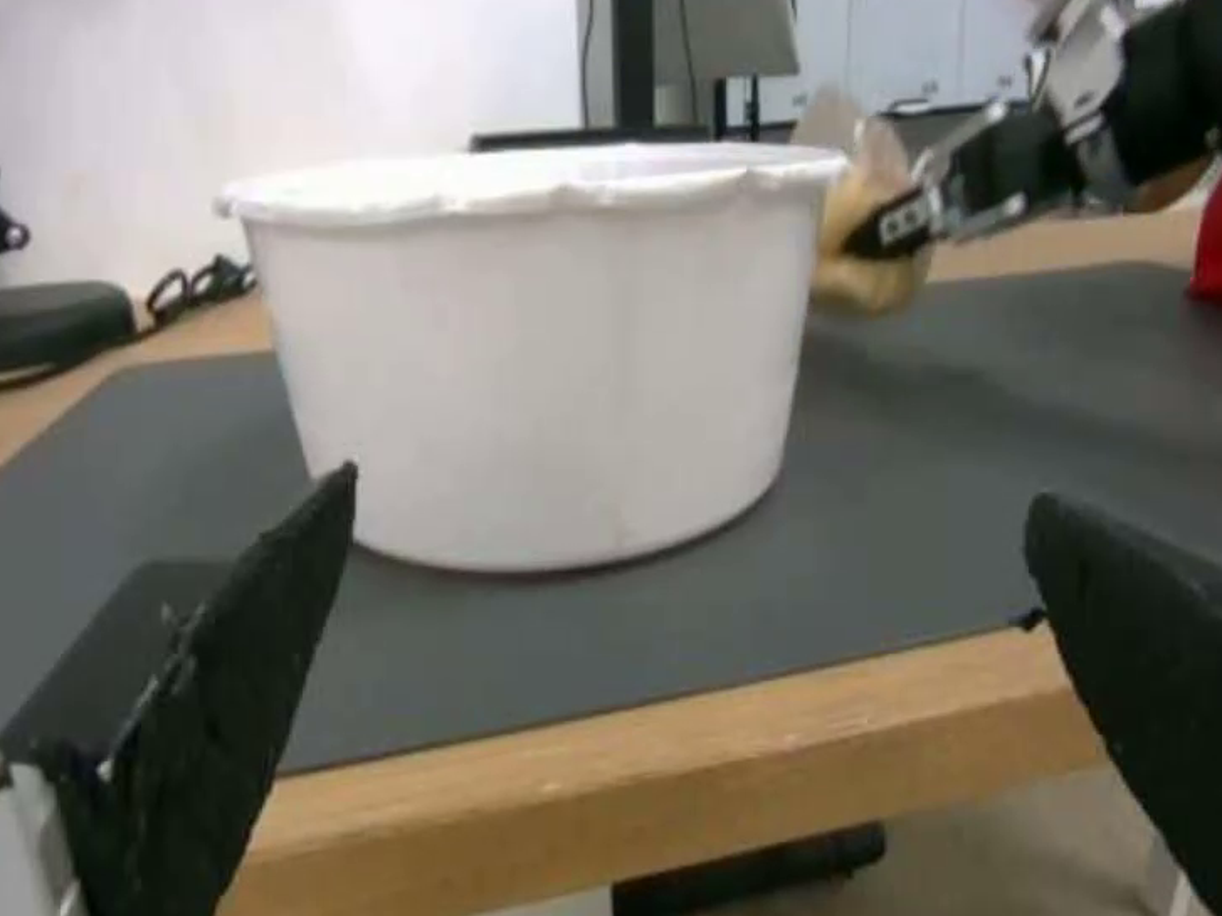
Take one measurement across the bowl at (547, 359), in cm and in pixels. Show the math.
Physical size ≈ 18.0 cm
Edge pixels: (283, 373), (800, 347)
Apparent size = √((800 - 283)² + (373 - 347)²) = 518 px
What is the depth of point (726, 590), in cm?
26.3
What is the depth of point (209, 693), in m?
0.087
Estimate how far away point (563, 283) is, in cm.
23.2
